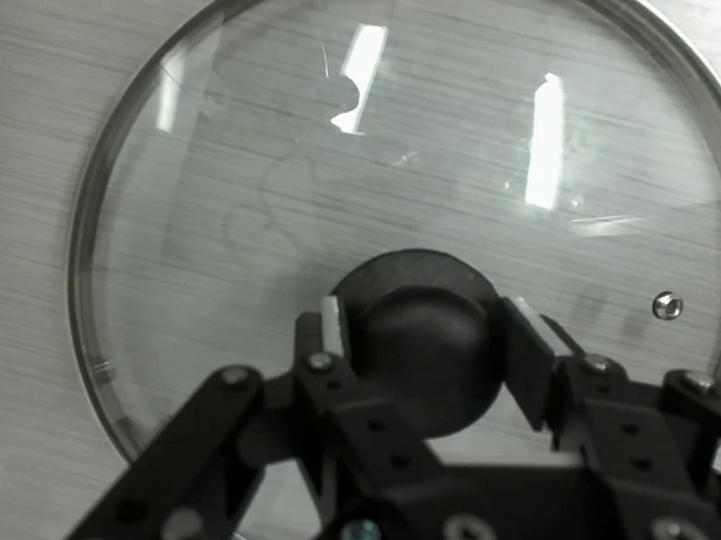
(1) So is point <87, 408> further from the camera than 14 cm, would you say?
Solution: Yes.
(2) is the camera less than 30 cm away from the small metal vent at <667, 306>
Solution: Yes.
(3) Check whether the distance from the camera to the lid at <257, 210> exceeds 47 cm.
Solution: No.
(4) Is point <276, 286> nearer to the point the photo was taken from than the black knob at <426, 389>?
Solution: No.
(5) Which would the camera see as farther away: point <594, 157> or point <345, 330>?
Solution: point <594, 157>
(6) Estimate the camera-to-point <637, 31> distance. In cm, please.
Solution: 19.0
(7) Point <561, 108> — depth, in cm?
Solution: 19.7
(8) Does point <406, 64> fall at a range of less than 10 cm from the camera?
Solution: No.
